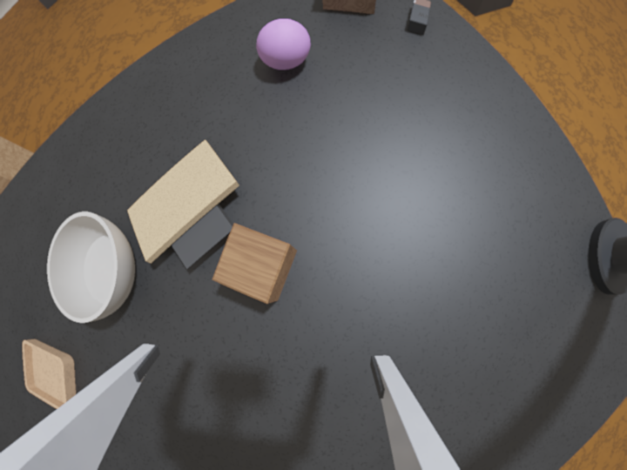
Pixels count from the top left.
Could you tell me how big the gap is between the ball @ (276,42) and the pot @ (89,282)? approximately 22.5 cm
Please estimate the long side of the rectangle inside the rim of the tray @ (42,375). approximately 8.7 cm
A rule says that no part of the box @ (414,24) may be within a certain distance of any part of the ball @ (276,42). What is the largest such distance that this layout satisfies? approximately 12.5 cm
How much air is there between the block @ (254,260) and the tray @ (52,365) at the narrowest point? approximately 24.2 cm
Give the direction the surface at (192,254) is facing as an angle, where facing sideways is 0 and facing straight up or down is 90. approximately 90 degrees
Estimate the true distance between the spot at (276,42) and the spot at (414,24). approximately 17.2 cm
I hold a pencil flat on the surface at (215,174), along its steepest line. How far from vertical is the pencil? approximately 74 degrees
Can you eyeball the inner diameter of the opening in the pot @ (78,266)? approximately 10.2 cm
